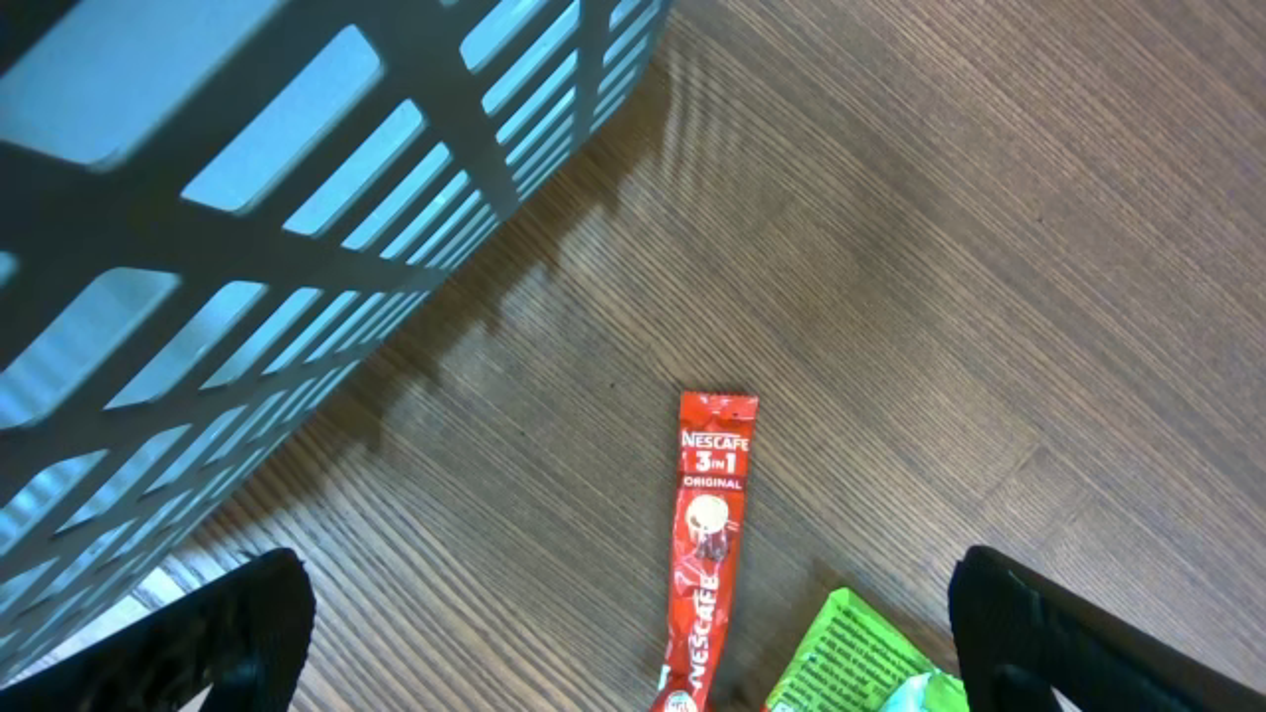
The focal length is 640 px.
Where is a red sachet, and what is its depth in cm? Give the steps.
Pixel: (719, 416)
Opposite edges: (672, 550), (735, 557)
Apparent size = sqrt((735 - 672)^2 + (557 - 550)^2) = 63 px
True size: about 2.8 cm
Distance = focal length * true size / apparent size = 640 * 2.8 / 63 = 28.4 cm
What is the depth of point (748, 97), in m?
0.292
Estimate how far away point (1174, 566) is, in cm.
30.3
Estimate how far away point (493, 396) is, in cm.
28.8
